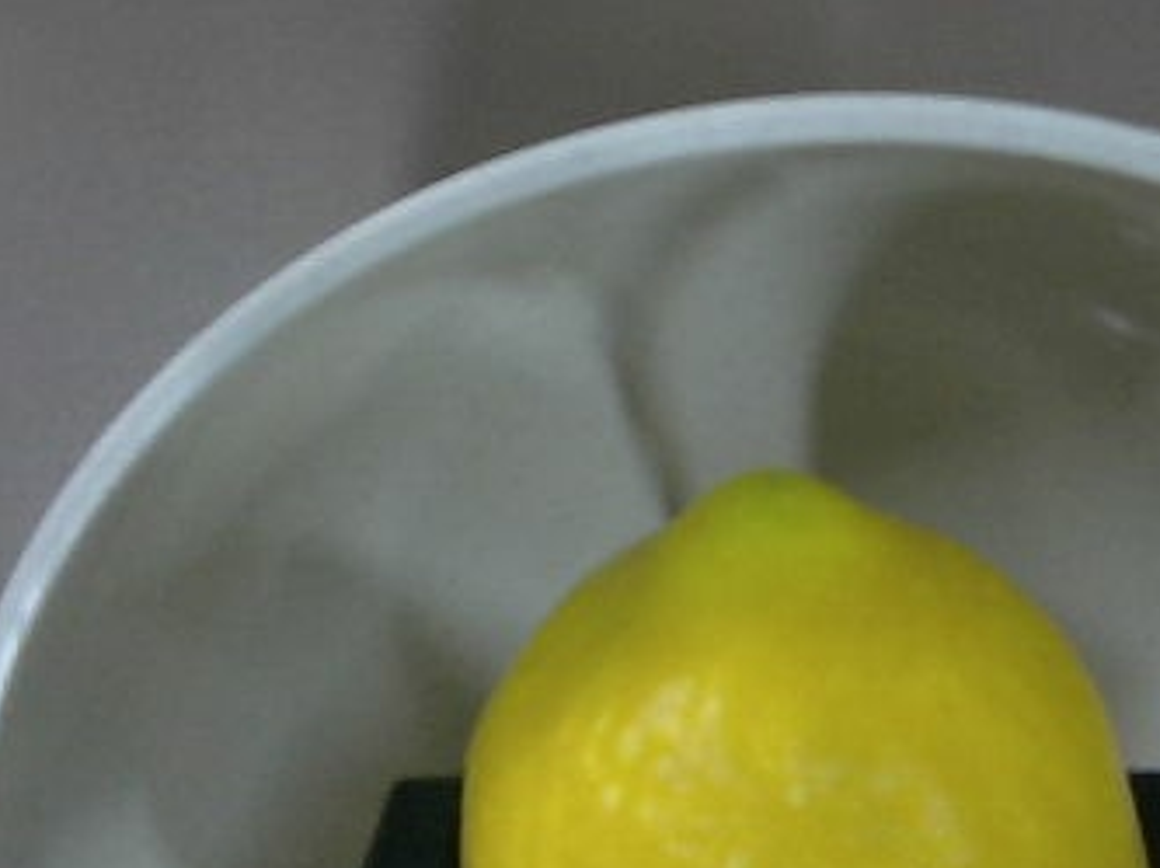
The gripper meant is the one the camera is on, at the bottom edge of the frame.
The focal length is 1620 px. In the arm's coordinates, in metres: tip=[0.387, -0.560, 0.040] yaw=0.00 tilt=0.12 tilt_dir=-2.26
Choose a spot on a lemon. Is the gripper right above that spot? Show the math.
Lemon: at (802, 827)
Going straight down, the gripper lands at: (787, 665)
Gap right in the picture ≈ 0.002 m
Gap up in the picture ≈ 0.026 m, after correcting for the viewing angle (in raw pixels, the point is below the landing spot)
Picture right, in the arm's axes = (cos(yaw), sin(yaw)) = (cos(0.00), sin(0.00)) = (1.000, 0.000)
Picture up, in the arm's axes = (-sin(yaw), cos(yaw)) = (0.000, 1.000)
Move = gap right × picture right + gap up × picture up = 0.002 × (1.000, 0.000) + 0.026 × (0.000, 1.000) = (0.002, 0.026) m
New position = tip + move = (0.387, -0.560) + (0.002, 0.026) = (0.389, -0.534) m
Length of the move = √(0.002² + 0.026²) = 0.026 m
Lined up (within 0.02 m)? 0.026 ≥ 0.02, so no
